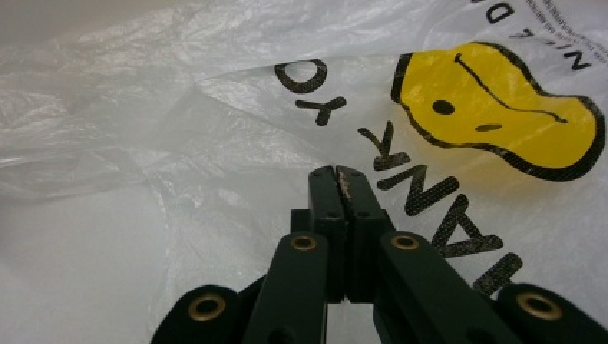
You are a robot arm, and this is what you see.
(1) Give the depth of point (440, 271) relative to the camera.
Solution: roughly 6.1 cm
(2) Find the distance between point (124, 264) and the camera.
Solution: roughly 15.5 cm
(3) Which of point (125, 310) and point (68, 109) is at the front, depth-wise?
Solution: point (125, 310)
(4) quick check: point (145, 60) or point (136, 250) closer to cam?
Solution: point (136, 250)
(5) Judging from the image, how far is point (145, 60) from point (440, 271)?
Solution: roughly 26.6 cm
